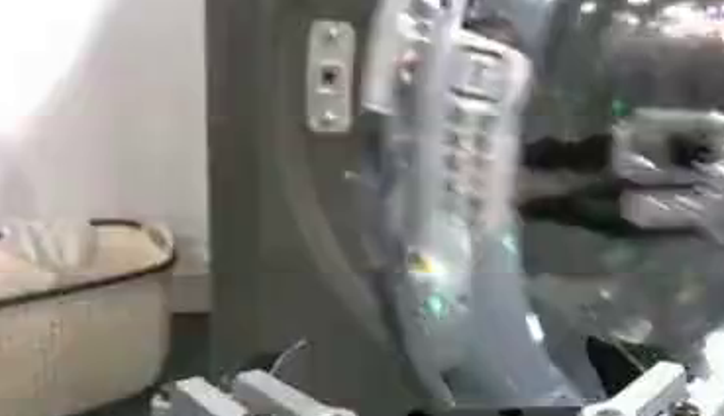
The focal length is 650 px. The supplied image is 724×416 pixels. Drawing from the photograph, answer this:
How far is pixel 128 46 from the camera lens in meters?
1.363

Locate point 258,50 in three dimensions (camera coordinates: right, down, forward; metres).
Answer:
(-0.079, -0.122, 0.507)

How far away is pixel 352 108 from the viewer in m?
0.493

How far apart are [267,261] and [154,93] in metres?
0.952

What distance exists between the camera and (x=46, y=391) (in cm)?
101.9

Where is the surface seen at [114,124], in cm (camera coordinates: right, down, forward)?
(-51.2, -17.5, 140.0)

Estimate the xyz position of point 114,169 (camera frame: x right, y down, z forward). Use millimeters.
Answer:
(-520, -82, 1426)

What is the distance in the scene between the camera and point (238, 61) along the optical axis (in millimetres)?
517

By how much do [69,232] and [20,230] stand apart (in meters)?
0.080

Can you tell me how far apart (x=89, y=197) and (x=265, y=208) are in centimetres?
101.8

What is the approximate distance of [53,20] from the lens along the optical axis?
52.24 inches

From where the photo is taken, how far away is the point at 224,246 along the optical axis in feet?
1.866

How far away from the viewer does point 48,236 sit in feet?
4.085

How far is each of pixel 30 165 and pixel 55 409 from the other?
22.67 inches

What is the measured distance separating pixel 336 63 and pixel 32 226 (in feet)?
3.147

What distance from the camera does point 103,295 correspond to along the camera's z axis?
101.7cm

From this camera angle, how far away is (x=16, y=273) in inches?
46.45
